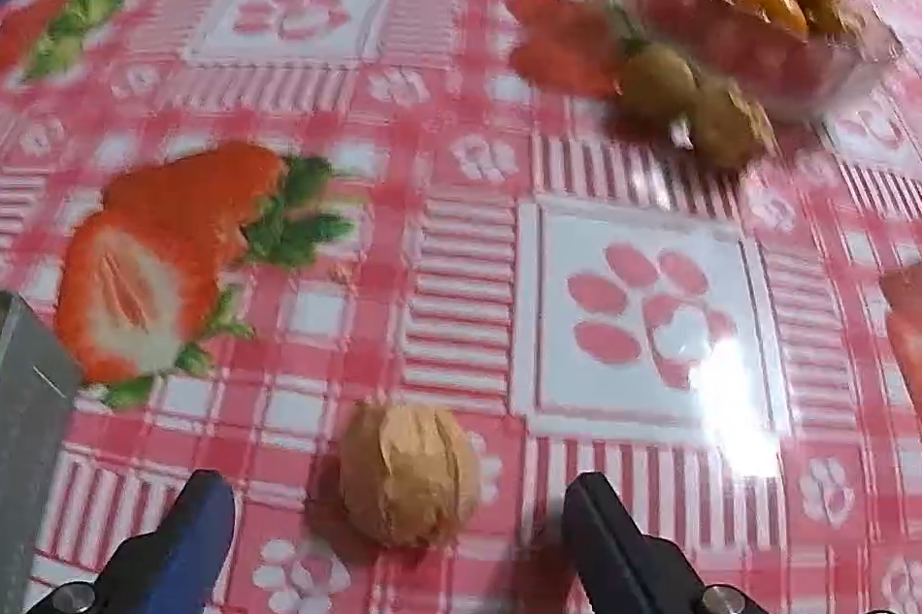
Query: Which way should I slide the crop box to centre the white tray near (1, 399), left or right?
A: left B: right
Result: A: left
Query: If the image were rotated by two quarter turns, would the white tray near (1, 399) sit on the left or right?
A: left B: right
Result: B: right
